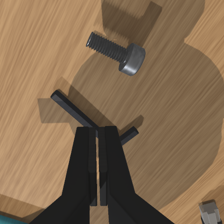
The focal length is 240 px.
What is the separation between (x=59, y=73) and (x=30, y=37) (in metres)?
0.023

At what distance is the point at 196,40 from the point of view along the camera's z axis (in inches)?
4.96

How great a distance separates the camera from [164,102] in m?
0.142

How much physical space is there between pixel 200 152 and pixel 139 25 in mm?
94

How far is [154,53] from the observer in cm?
12.7

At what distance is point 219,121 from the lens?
0.498 ft

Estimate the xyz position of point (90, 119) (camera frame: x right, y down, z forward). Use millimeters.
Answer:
(-13, 5, 140)

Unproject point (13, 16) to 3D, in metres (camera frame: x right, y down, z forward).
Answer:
(-0.048, -0.046, 0.113)

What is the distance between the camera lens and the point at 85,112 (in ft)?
0.463

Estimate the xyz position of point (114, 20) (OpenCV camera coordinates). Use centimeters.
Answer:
(0.1, -4.5, 11.8)

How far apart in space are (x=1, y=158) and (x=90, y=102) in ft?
0.240

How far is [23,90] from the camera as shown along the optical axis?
132 mm

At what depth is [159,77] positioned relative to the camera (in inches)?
5.28

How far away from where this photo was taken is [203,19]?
121mm

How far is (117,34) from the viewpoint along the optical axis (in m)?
0.121

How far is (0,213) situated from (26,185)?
1.52 inches
